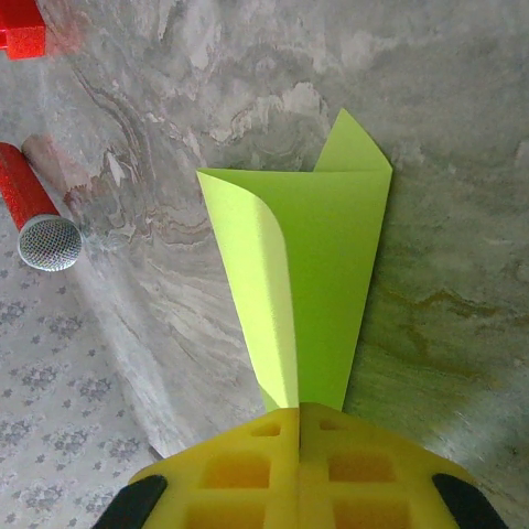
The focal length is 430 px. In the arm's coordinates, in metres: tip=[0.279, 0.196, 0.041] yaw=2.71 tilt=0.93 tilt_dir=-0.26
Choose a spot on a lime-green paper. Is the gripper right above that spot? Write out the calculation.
Lime-green paper: at (297, 234)
Going straight down, the gripper lands at: (388, 368)
Error right in the picture ≈ -0.017 m
Error up in the picture ≈ 0.036 m
Picture right, in the arm's axes = (cos(yaw), sin(yaw)) = (cos(2.71), sin(2.71)) = (-0.908, 0.418)
Picture up, in the arm's axes = (-sin(yaw), cos(yaw)) = (-0.418, -0.908)
Move = error right · picture right + error up · picture up = -0.017 · (-0.908, 0.418) + 0.036 · (-0.418, -0.908) = (0.000, -0.040) m
New position = tip + move = (0.279, 0.196) + (0.000, -0.040) = (0.279, 0.156) m
Length of the move = √(0.000² + (-0.040)²) = 0.040 m
Lined up (within 0.02 m)? 0.040 ≥ 0.02, so no
